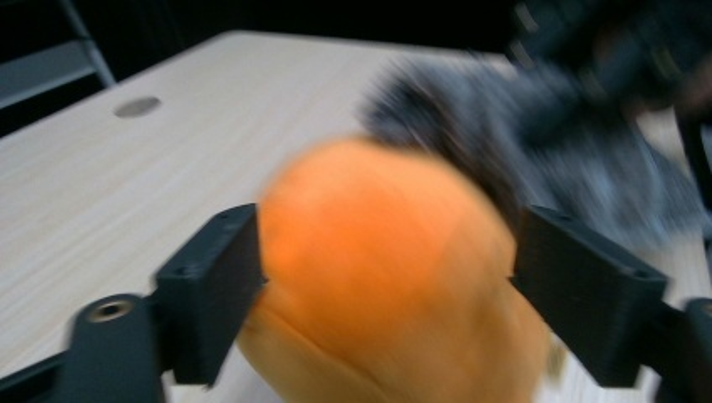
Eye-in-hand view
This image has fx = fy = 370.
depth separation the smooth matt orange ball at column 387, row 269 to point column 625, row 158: 2.2 inches
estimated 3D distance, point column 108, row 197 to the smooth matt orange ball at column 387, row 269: 11.1 inches
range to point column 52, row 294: 8.8 inches
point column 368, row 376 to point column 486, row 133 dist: 3.8 inches
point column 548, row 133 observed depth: 5.7 inches
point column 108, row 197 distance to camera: 11.5 inches
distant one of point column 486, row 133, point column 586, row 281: Point column 486, row 133
